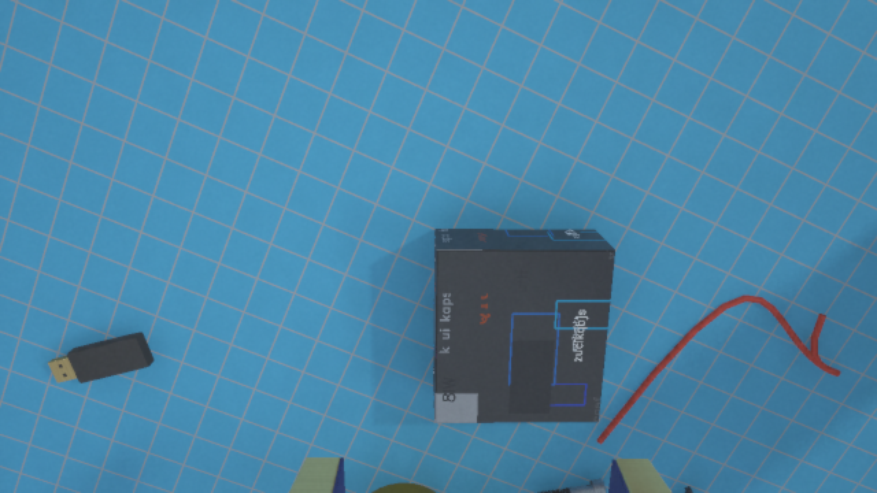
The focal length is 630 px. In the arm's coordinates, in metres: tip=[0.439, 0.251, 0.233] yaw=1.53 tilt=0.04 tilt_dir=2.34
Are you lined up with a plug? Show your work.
Plug: pixel (103, 359)
Going straight down, the gripper lands at: (447, 269)
Offset right in the image ≈ -0.172 m
Offset up in the image ≈ -0.058 m
Image right, in the arm's axes = (cos(yaw), sin(yaw)) = (cos(1.53), sin(1.53)) = (0.041, 0.999)
Image up, in the arm's axes = (-sin(yaw), cos(yaw)) = (-0.999, 0.041)
Move = offset right * image right + offset up * image up = -0.172 * (0.041, 0.999) + (-0.058) * (-0.999, 0.041) = (0.051, -0.174) m
New position = tip + move = (0.439, 0.251) + (0.051, -0.174) = (0.490, 0.077) m
Distance to move = sqrt(0.051^2 + (-0.174)^2) = 0.181 m
Lined up (within 0.02 m)? 0.181 >= 0.02, so no
